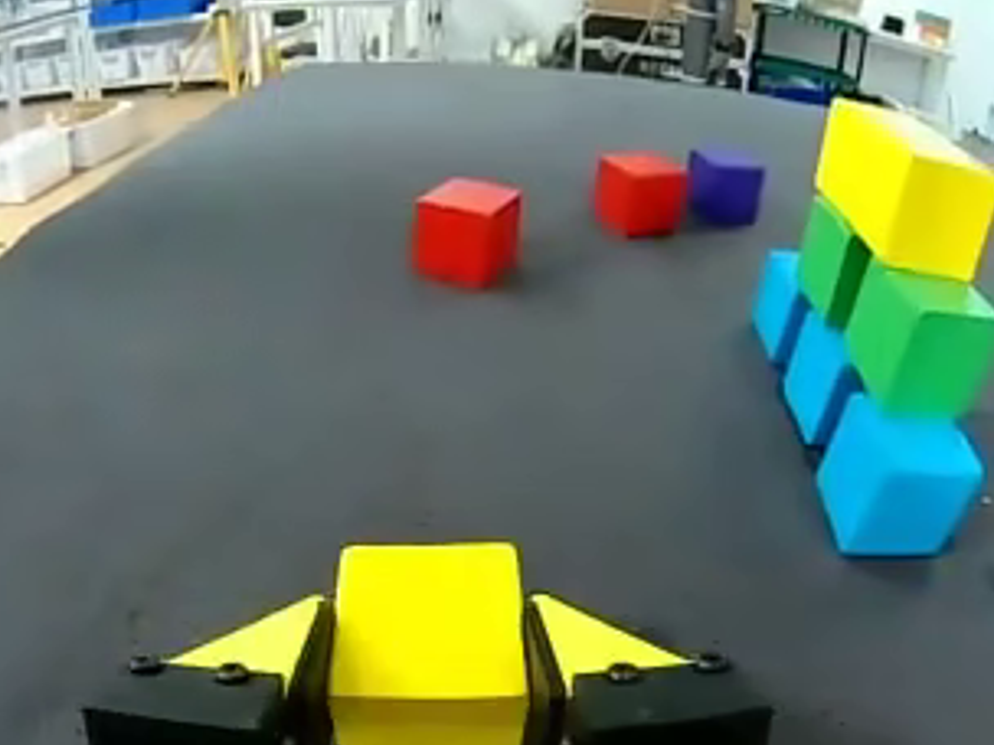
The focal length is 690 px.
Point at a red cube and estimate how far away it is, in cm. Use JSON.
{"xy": [465, 240], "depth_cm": 24.8}
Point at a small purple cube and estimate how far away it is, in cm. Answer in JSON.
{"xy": [727, 184], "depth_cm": 31.2}
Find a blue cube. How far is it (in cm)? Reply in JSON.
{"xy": [900, 478], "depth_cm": 13.3}
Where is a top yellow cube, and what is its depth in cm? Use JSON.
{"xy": [900, 181], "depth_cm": 13.8}
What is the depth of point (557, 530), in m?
0.156
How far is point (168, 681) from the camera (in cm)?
7.0
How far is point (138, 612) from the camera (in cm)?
13.1
